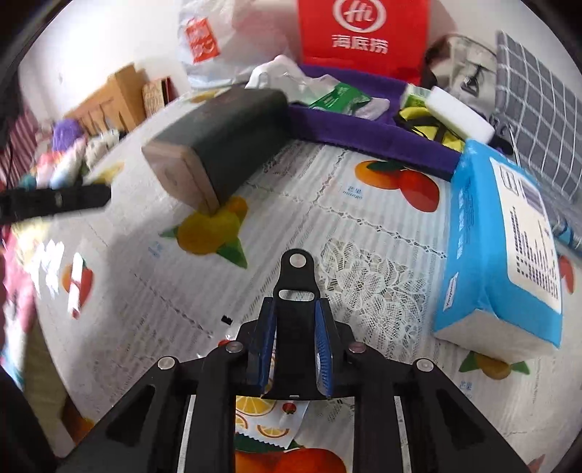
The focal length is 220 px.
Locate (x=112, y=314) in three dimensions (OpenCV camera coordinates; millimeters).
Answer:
(-150, 54, 132)

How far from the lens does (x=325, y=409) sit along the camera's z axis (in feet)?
0.326

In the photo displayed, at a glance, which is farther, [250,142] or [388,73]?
[388,73]

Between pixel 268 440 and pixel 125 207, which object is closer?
pixel 268 440

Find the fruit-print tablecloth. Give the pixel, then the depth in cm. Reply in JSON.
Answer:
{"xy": [364, 226], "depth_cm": 16.2}

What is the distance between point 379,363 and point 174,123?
0.739 ft

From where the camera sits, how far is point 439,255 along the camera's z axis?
144mm

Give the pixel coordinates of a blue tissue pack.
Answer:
(498, 247)

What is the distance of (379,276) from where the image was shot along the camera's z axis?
0.460 feet

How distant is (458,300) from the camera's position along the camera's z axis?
0.092 meters

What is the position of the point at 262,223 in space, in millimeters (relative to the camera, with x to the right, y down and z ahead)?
(-25, -19, 168)

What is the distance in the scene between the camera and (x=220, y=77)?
13.37 inches

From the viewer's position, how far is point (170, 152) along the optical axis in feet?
0.429

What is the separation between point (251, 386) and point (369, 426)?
4.1 centimetres

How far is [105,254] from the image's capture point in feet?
0.534

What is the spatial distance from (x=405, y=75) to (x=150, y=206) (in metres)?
0.429

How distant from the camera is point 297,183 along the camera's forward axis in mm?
189

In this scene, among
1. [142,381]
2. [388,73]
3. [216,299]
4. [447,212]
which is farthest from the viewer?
[388,73]

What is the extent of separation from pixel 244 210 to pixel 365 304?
116 mm

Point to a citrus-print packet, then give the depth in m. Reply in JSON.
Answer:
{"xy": [266, 418], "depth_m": 0.096}
